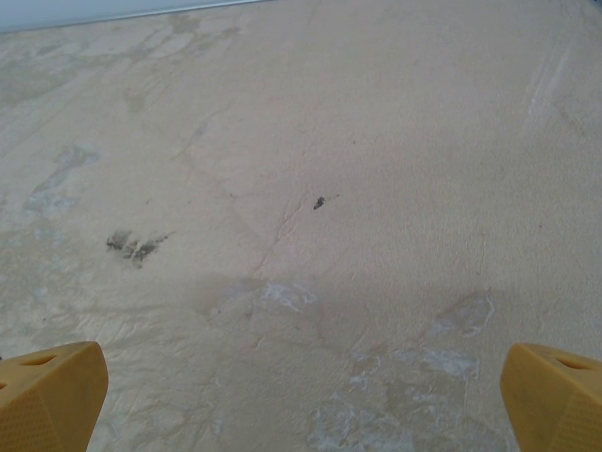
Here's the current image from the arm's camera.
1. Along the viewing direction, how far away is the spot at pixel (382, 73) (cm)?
Estimated at 27.4 cm.
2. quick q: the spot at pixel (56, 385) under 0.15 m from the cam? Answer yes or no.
yes
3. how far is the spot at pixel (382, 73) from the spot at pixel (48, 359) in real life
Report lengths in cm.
Just about 25.9 cm.
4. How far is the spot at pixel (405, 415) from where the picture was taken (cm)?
14.4 cm from the camera.
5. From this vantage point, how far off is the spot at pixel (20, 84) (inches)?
The depth is 12.4 in.
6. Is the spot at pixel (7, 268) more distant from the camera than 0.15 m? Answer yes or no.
yes
